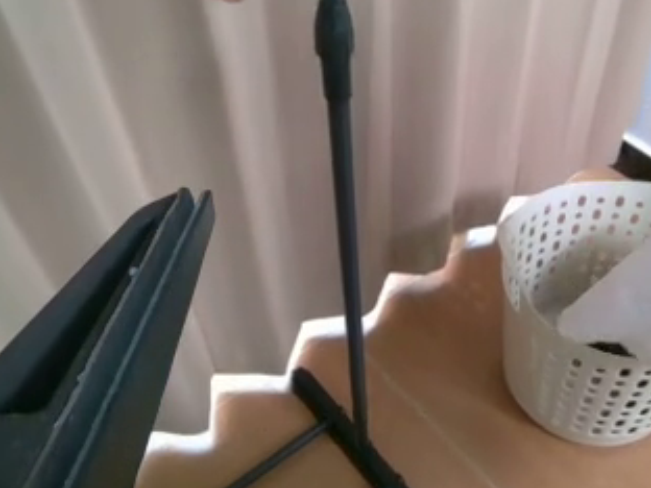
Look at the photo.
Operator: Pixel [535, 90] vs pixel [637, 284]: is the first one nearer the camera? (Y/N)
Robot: N
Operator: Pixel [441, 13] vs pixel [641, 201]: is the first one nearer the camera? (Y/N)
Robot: Y
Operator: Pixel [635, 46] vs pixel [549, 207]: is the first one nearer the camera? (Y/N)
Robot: N
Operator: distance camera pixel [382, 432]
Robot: 122.7 cm
